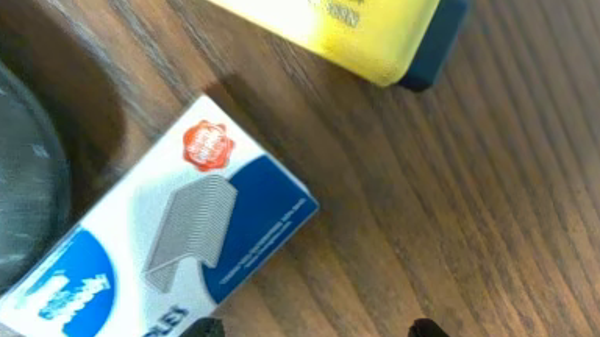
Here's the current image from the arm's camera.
Q: Compute the depth of pixel (91, 46) in camera coordinates. Use centimetres.
A: It's about 9.4 cm away.
Q: Estimate the distance between the camera and pixel (427, 52). Use centimetres.
A: Close to 9.7 cm.
Q: What's the z-distance of pixel (124, 194) from the camera, in centimetres?
A: That's 8.7 cm.
Q: Give me the range from the camera to pixel (108, 77). Use centimetres.
A: Somewhere near 9.6 cm.
Q: what is distance of pixel (489, 103) to the camera
Use centimetres.
A: Somewhere near 12.0 cm.
Q: Calculate the distance from pixel (124, 194) to pixel (108, 77). Use centimetres.
A: Close to 2.4 cm.
Q: Is pixel (119, 141) more distant from the camera than 5.1 cm? Return a boolean.
A: True
Q: Can you tell how far pixel (163, 222) is from the camera, in centimetres?
A: Its depth is about 9.0 cm.
